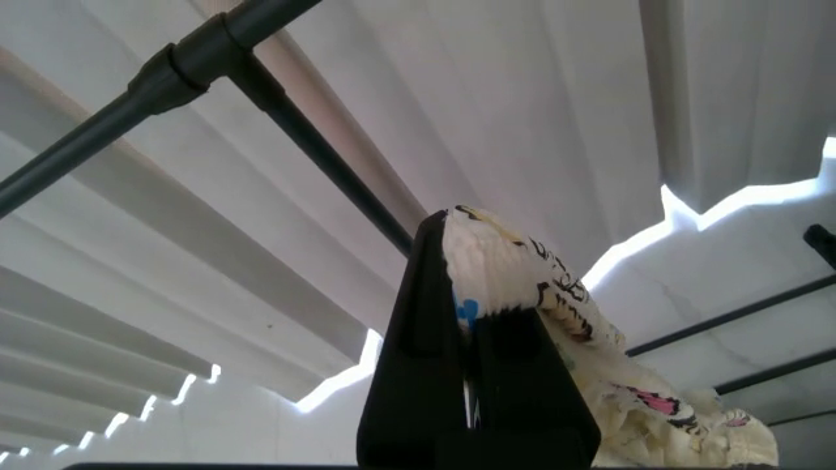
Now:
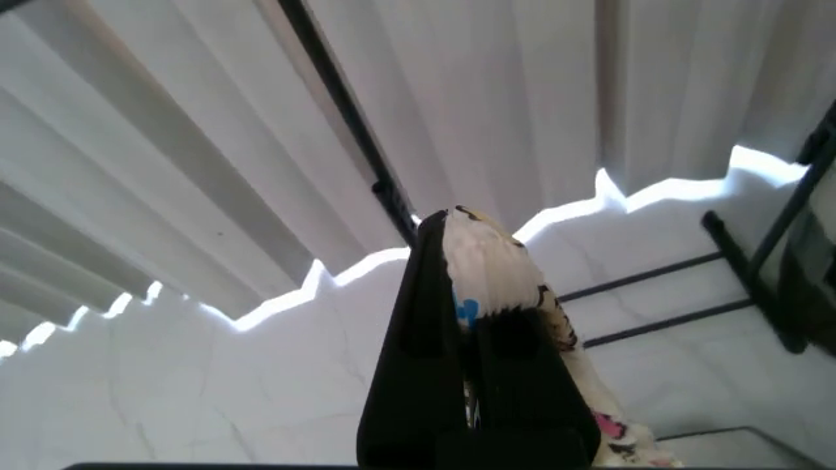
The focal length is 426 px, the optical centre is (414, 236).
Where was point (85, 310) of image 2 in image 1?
[154, 399]
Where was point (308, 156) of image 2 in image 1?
[347, 234]
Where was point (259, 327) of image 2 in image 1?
[322, 406]
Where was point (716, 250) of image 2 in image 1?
[832, 271]
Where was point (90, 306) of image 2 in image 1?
[158, 394]
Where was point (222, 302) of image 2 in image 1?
[281, 385]
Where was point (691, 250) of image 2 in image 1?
[799, 273]
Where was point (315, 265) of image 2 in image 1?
[370, 336]
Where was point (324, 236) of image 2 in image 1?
[377, 307]
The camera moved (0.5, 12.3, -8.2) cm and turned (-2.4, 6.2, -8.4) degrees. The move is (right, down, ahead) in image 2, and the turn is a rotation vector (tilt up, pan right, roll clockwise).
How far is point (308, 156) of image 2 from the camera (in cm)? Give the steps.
Match in image 1: (347, 234)
Lens distortion: small
With the camera's turn undone = (347, 234) rotated by (2.4, -6.2, 8.4) degrees = (301, 202)
Parallax in y = 202 − 156 = 46 px
Pixels from centre = 202 − 236 = -34 px
Depth = (focal length × move down − pixels from centre × move ahead) / parallax = (426 × 12.3 − (-34) × (-8.2)) / 46 = (5239.8 − 278.8) / 46 = 4961 / 46 = 107.8 cm
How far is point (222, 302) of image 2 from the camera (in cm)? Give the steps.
Match in image 1: (281, 385)
Lens distortion: small
With the camera's turn undone = (281, 385) rotated by (2.4, -6.2, 8.4) degrees = (211, 346)
Parallax in y = 346 − 302 = 44 px
Pixels from centre = 346 − 236 = 110 px
Depth = (focal length × move down − pixels from centre × move ahead) / parallax = (426 × 12.3 − 110 × (-8.2)) / 44 = (5239.8 − (-902)) / 44 = 6141.8 / 44 = 139.6 cm
